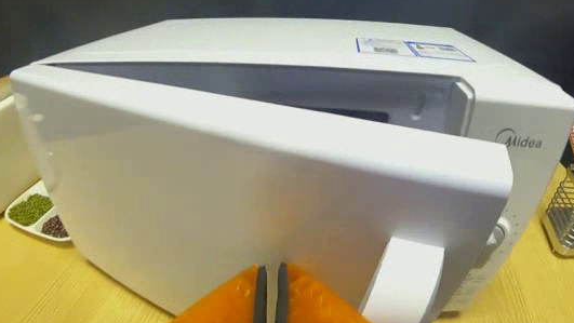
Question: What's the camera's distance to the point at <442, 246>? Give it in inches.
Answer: 4.7 in.

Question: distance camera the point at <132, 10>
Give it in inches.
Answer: 24.2 in.

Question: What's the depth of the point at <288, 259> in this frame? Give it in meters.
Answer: 0.152 m.

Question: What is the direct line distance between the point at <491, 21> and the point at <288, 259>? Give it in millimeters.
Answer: 621 mm.

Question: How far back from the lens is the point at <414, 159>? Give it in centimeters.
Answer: 10.9 cm.

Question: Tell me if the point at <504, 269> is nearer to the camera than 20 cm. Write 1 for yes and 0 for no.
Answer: 0

